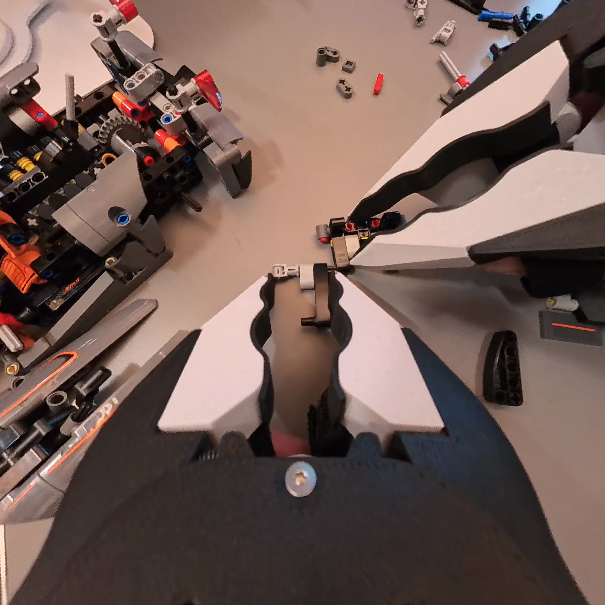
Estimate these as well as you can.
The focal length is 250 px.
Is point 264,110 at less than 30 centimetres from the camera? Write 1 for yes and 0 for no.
1
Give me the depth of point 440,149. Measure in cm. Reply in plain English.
Point 440,149 is at a depth of 11.3 centimetres.
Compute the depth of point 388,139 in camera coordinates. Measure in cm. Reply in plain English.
The photo places point 388,139 at a depth of 17.8 centimetres.
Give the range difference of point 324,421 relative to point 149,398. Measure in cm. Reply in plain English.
Compared with point 149,398, point 324,421 is farther from the lens by 6.9 centimetres.
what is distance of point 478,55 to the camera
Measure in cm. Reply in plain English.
The distance from the camera to point 478,55 comes out to 19.4 centimetres.
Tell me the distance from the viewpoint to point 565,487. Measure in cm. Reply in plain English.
The camera sees point 565,487 at a depth of 13.0 centimetres.
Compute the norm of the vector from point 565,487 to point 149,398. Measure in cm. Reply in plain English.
The actual distance between point 565,487 and point 149,398 is close to 19.9 centimetres.
